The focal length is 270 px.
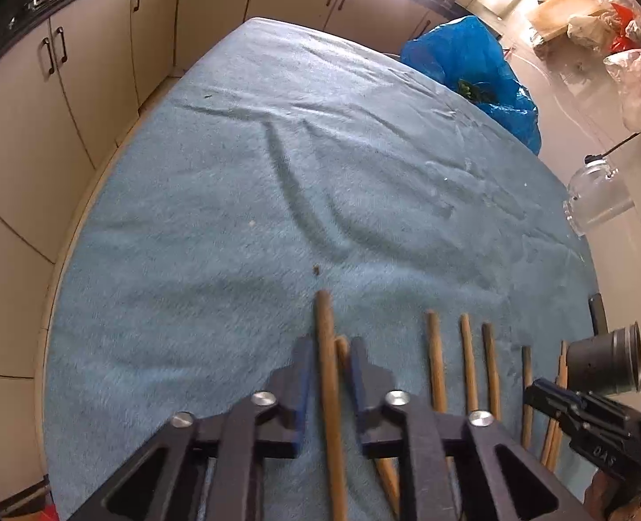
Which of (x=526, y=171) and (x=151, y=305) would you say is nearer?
(x=151, y=305)

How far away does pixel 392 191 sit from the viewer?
0.187 metres

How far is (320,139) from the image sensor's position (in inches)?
7.21

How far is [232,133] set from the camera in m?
0.161

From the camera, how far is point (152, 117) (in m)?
0.146

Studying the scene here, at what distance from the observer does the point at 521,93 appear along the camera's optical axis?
1.351 feet

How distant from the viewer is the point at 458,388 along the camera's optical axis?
0.147 meters

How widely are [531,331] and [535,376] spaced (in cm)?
4.4

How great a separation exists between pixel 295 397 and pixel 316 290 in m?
0.068

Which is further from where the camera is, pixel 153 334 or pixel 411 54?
pixel 411 54

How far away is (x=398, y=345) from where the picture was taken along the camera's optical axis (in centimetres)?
14.4

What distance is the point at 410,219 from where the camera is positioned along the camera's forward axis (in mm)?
183

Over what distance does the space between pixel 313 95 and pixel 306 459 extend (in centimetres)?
25.7

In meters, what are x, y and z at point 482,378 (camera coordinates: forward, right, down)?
(0.156, 0.116, 0.083)

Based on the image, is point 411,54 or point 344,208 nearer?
point 344,208

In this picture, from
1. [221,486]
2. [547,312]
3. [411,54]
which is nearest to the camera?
[221,486]

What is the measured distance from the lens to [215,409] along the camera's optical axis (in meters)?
0.103

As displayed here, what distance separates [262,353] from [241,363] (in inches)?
0.44

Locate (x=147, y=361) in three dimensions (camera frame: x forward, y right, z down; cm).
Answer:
(10.0, -7.9, 4.5)

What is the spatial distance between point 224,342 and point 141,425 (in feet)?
0.196

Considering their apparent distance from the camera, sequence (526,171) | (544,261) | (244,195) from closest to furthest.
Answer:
(244,195), (544,261), (526,171)

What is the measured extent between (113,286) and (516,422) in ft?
0.965

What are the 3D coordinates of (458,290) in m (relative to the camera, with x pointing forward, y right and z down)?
(0.175, 0.098, 0.020)
